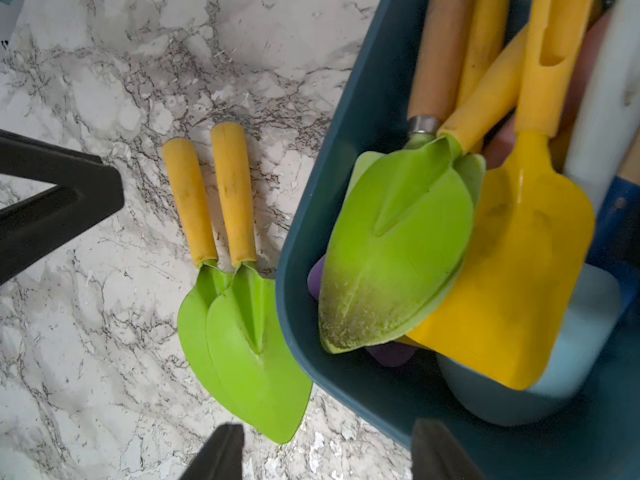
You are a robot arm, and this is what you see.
Suppose the picture is drawn on a screen starting at its bottom row. Which shows up first, the yellow handle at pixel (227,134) or the shovel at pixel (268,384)? the shovel
If the gripper's shell got scuffed by the yellow handle, which side, right or left in the camera's view, would the scuff least likely be on? right
On which side of the yellow handle, right or left as the camera sees it, should a brace go so it doesn't tip when the gripper pushes it sideways? left
